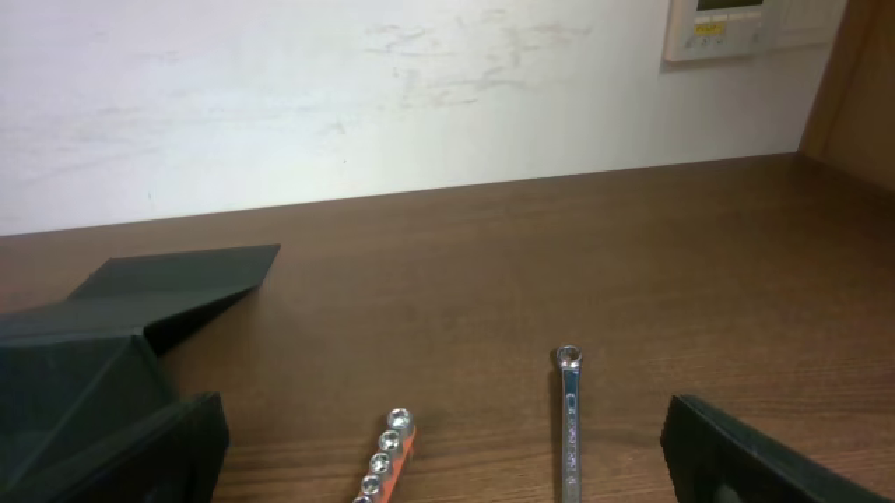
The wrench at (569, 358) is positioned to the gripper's right.
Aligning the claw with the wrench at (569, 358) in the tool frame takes 9.3 centimetres right and 14.3 centimetres down.
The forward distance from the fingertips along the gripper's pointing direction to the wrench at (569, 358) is 20.3 centimetres.
